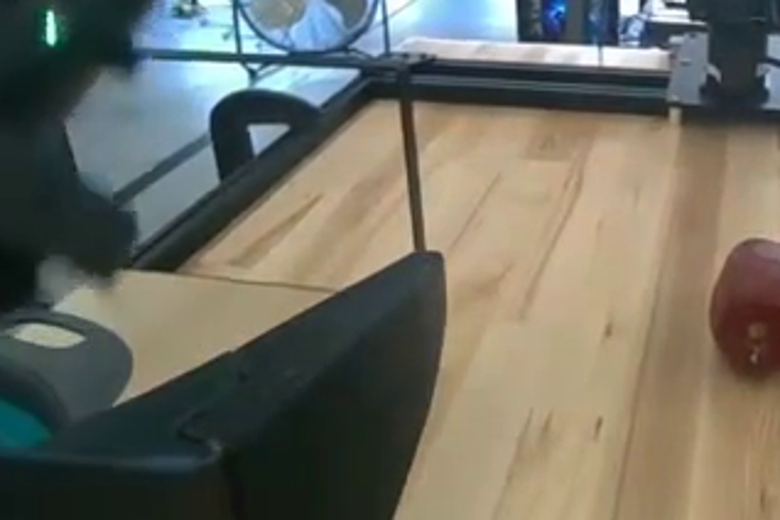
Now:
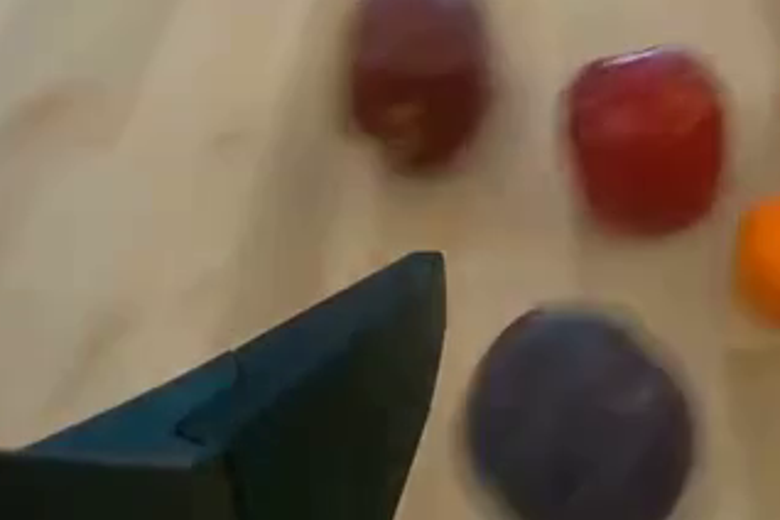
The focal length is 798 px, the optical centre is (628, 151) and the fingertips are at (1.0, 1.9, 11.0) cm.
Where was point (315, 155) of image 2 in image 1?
[673, 354]
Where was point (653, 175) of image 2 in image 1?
out of view
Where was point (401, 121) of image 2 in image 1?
[757, 336]
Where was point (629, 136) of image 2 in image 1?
out of view
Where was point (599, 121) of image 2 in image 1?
out of view
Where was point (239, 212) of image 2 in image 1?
[623, 382]
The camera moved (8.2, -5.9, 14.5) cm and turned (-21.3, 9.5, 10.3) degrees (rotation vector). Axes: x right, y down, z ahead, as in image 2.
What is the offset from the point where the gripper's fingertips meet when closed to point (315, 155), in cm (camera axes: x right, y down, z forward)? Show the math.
In image 1: (673, 354)
Lens distortion: small
Without the rotation = (673, 354) rotated by (21.3, -9.5, -10.3) degrees = (548, 55)
Parallax in x = 548 - 315 = 233 px
Pixels from centre = 548 - 628 = -80 px
Depth = (focal length * move right - pixels from centre * move ahead) / parallax = (798 * 8.2 - (-80) * 14.5) / 233 = (6543.6 - (-1160)) / 233 = 7703.6 / 233 = 33.1 cm
Right of the camera = (x - centre x) * depth / focal length = (315 - 628) * 33.1 / 798 = -13.0 cm
Down from the camera = (y - centre y) * depth / focal length = (155 - 151) * 33.1 / 798 = 0.2 cm
From the fingertips = (right, down, depth) - fingertips = (-13.0, 0.2, 33.1) - (1.0, 1.9, 11.0) = (-14.0, -1.7, 22.1) cm
Is that point where the fingertips would close? no
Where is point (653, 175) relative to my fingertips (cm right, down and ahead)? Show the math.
In image 1: out of view, so can't triangulate
Depth by eye ~ 26.6 cm
Right of the camera = (x - centre x) * depth / focal length = (653 - 628) * 26.6 / 798 = 0.8 cm
Down from the camera = (y - centre y) * depth / focal length = (175 - 151) * 26.6 / 798 = 0.8 cm
From the fingertips = (right, down, depth) - fingertips = (0.8, 0.8, 26.6) - (1.0, 1.9, 11.0) = (-0.2, -1.1, 15.6) cm
Is that point where the fingertips would close? no
